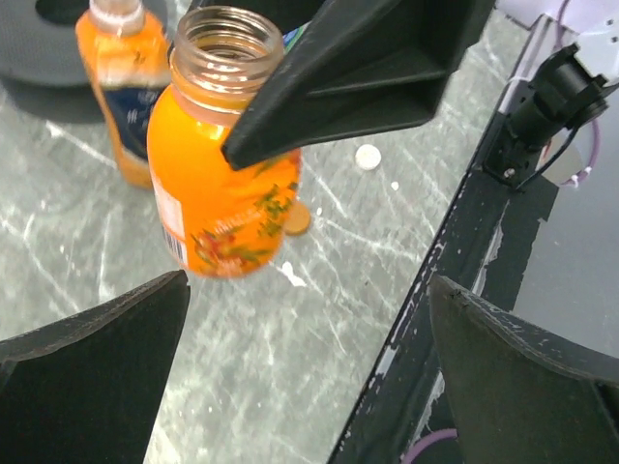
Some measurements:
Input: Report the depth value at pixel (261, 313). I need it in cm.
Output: around 42.4 cm
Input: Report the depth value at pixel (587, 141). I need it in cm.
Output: around 61.9 cm
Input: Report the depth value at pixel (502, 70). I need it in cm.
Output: around 64.6 cm
